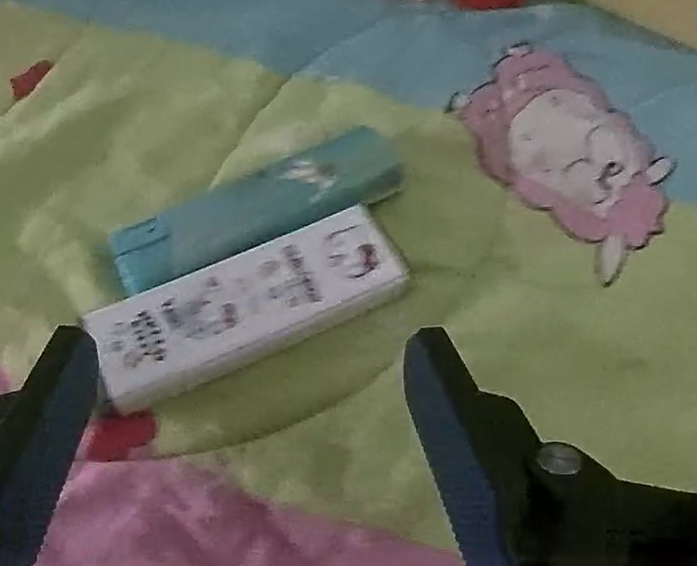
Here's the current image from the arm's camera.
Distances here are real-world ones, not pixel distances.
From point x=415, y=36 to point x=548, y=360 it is thirteen centimetres.
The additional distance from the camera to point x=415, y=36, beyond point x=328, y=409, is seven centimetres.
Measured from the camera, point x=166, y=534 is twelve centimetres away.
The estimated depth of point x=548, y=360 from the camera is fifteen centimetres.
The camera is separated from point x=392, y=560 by thirteen centimetres.
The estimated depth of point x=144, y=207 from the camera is seventeen centimetres.
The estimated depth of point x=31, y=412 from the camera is nine centimetres.
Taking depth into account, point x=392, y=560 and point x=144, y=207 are eleven centimetres apart.
